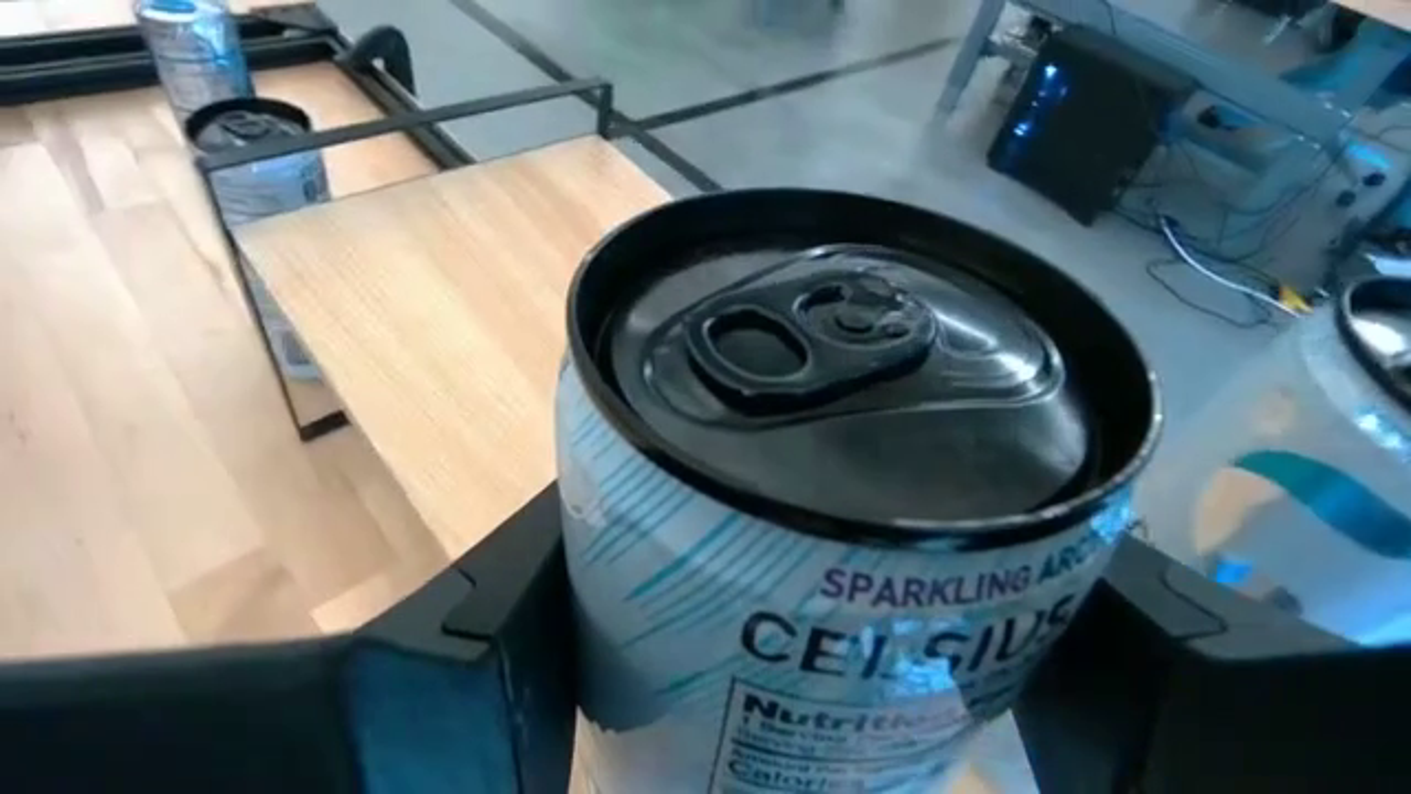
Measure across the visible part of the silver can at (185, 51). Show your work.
True size ~ 5.4 cm
Edge pixels: (154, 62), (237, 34)
Size in the image = sqrt((237 - 154)**2 + (62 - 34)**2) = 88 px
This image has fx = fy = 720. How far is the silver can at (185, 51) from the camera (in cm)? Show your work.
Distance from the camera = focal length * true size / size in the image = 720 * 5.4 / 88 = 44.2 cm
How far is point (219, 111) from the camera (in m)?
0.35
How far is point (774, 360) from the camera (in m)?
0.08
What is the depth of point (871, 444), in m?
0.07
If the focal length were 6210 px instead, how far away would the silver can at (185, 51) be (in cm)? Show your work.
Distance from the camera = focal length * true size / size in the image = 6210 * 5.4 / 88 = 381.1 cm
